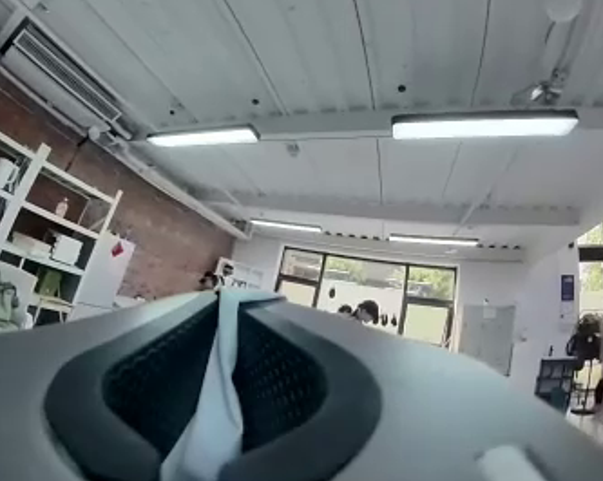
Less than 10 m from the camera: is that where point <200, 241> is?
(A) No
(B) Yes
B
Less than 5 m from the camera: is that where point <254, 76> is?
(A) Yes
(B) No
A
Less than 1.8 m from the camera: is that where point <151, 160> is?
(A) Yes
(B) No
B
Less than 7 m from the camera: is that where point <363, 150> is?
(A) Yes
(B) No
A
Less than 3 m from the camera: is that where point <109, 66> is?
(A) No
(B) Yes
B
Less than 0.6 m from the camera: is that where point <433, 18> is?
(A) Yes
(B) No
B
